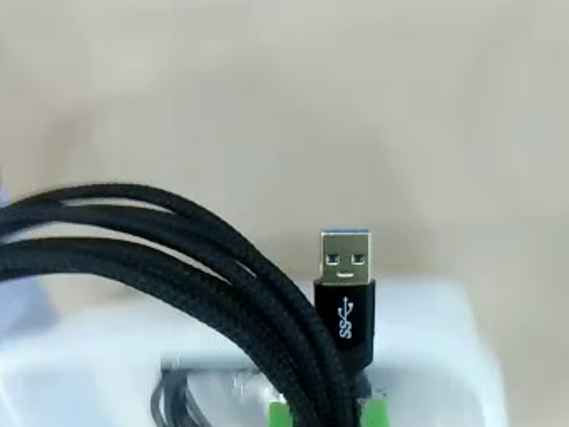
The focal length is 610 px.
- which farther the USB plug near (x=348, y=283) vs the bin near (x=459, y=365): the bin
